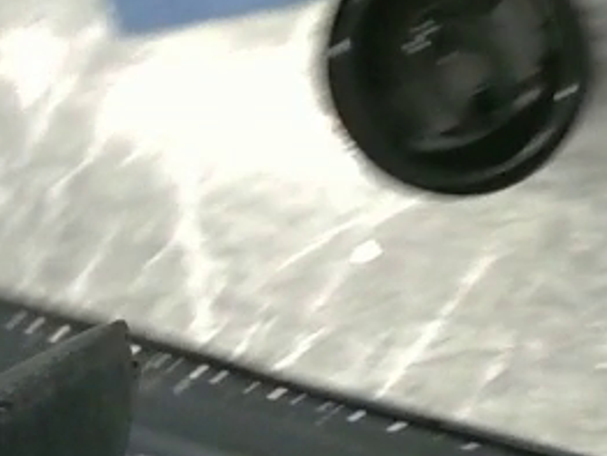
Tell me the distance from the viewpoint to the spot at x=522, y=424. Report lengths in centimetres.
About 43.0 centimetres.
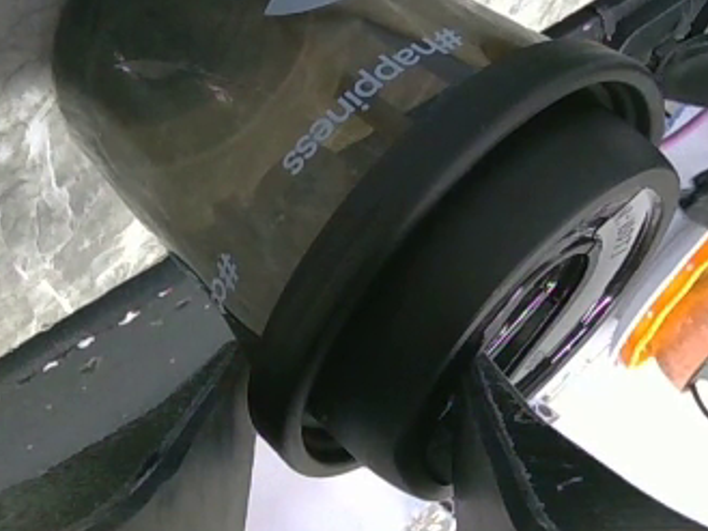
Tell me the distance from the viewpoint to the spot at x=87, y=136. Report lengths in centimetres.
About 16.7 centimetres.
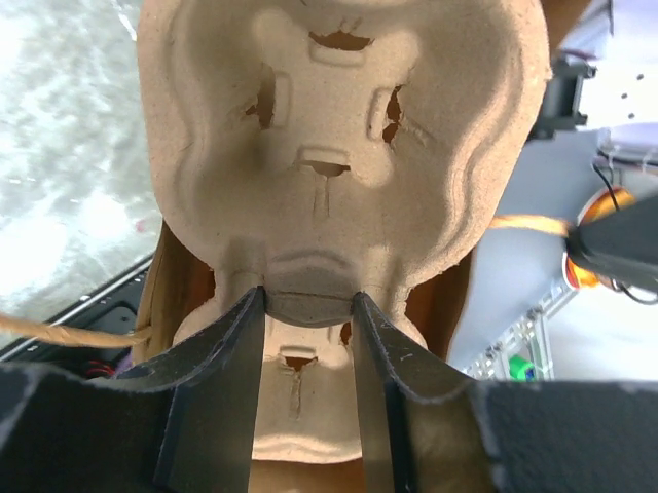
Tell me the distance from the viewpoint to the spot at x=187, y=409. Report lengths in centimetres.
About 6.3 centimetres.
